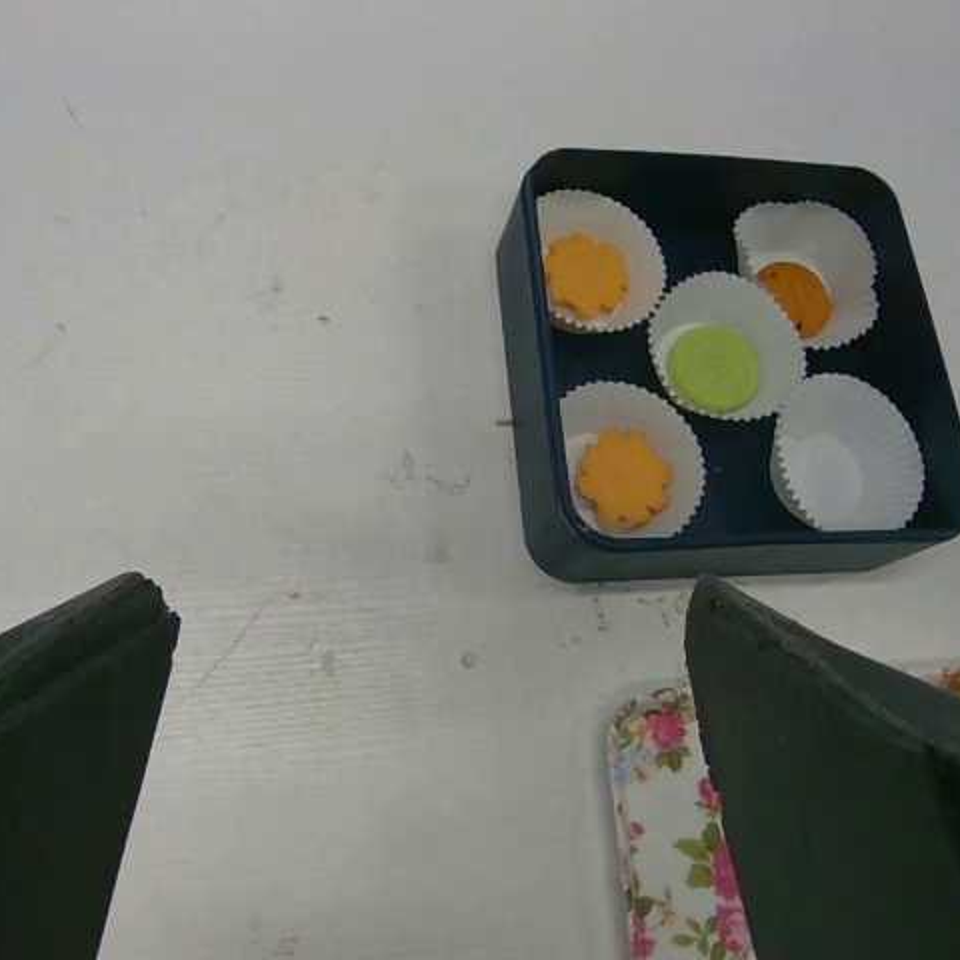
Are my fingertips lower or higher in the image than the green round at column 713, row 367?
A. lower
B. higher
A
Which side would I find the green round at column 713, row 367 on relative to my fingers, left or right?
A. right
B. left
A
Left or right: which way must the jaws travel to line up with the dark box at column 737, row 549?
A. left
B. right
B
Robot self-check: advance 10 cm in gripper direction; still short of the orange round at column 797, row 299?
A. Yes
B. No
A
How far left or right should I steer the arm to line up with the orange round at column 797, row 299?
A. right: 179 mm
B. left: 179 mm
A
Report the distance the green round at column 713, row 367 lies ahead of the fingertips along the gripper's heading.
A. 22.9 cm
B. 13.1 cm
A
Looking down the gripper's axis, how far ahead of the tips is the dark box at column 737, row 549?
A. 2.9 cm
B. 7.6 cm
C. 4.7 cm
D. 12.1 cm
D
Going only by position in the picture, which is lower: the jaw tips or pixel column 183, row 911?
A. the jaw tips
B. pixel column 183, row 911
B
